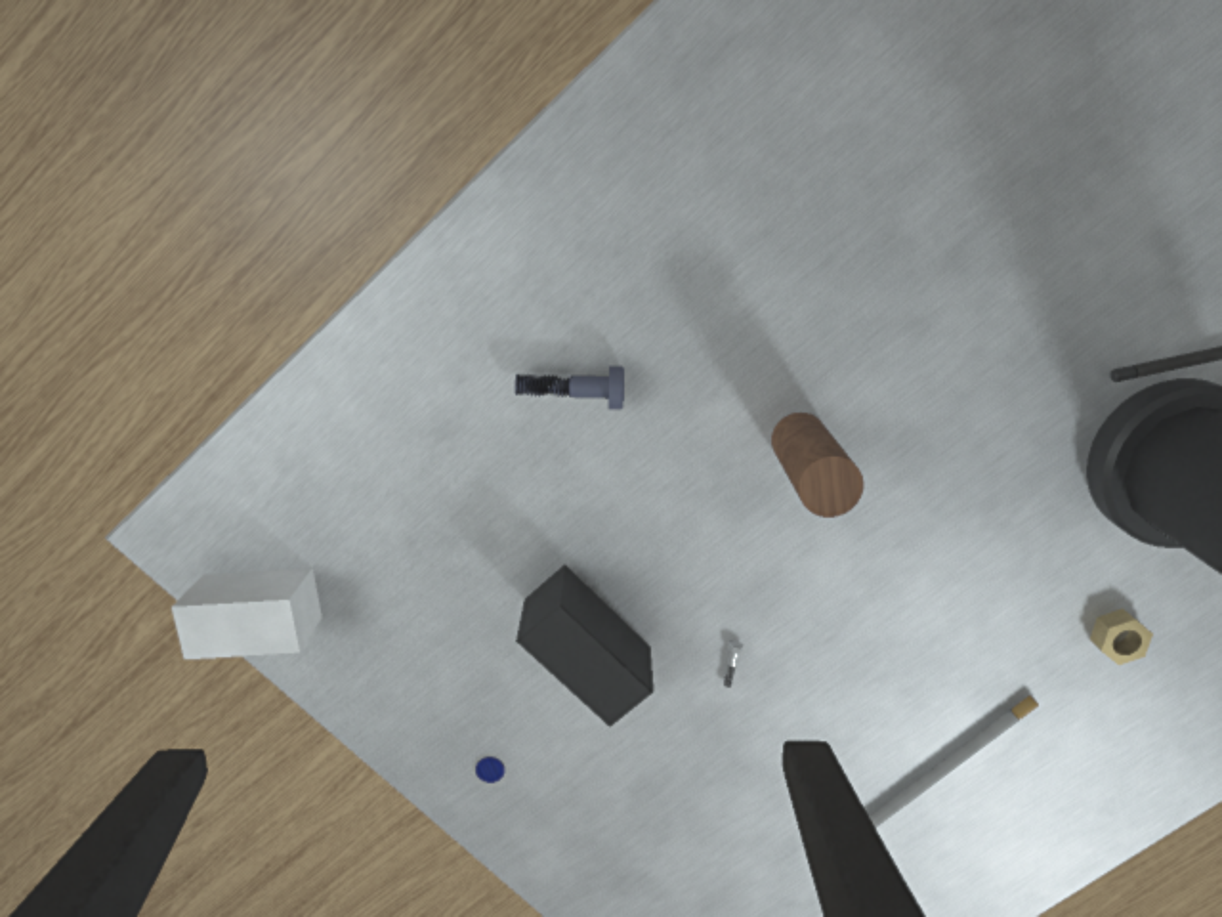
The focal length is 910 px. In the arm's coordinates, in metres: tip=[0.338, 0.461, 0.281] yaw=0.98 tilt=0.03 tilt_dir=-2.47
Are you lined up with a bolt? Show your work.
Bolt: at (577, 386)
Where the gripper would land: (585, 296)
Offset right in the image ≈ -0.003 m
Offset up in the image ≈ -0.043 m
Image right, in the arm's axes = (cos(yaw), sin(yaw)) = (cos(0.98), sin(0.98)) = (0.557, 0.830)
Image up, in the arm's axes = (-sin(yaw), cos(yaw)) = (-0.830, 0.557)
Move = offset right × image right + offset up × image up = -0.003 × (0.557, 0.830) + (-0.043) × (-0.830, 0.557) = (0.034, -0.026) m
New position = tip + move = (0.338, 0.461) + (0.034, -0.026) = (0.372, 0.435) m
Distance to move = √(0.034² + (-0.026)²) = 0.043 m
Lined up (within 0.02 m)? 0.043 ≥ 0.02, so no
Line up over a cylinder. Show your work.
Cylinder: at (816, 465)
Where the gripper would land: (585, 296)
Offset right in the image ≈ 0.107 m
Offset up in the image ≈ -0.064 m
Image right, in the arm's axes = (cos(yaw), sin(yaw)) = (cos(0.98), sin(0.98)) = (0.557, 0.830)
Image up, in the arm's axes = (-sin(yaw), cos(yaw)) = (-0.830, 0.557)
Move = offset right × image right + offset up × image up = 0.107 × (0.557, 0.830) + (-0.064) × (-0.830, 0.557) = (0.113, 0.053) m
New position = tip + move = (0.338, 0.461) + (0.113, 0.053) = (0.451, 0.514) m
Distance to move = √(0.113² + 0.053²) = 0.125 m
Already lined up (within 0.02 m)? 0.125 ≥ 0.02, so no
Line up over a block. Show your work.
Block: at (587, 646)
Where the gripper would land: (585, 296)
Offset right in the image ≈ 0.002 m
Offset up in the image ≈ -0.174 m
Image right, in the arm's axes = (cos(yaw), sin(yaw)) = (cos(0.98), sin(0.98)) = (0.557, 0.830)
Image up, in the arm's axes = (-sin(yaw), cos(yaw)) = (-0.830, 0.557)
Move = offset right × image right + offset up × image up = 0.002 × (0.557, 0.830) + (-0.174) × (-0.830, 0.557) = (0.146, -0.095) m
New position = tip + move = (0.338, 0.461) + (0.146, -0.095) = (0.484, 0.366) m
Distance to move = √(0.146² + (-0.095)²) = 0.174 m
Already lined up (within 0.02 m)? 0.174 ≥ 0.02, so no
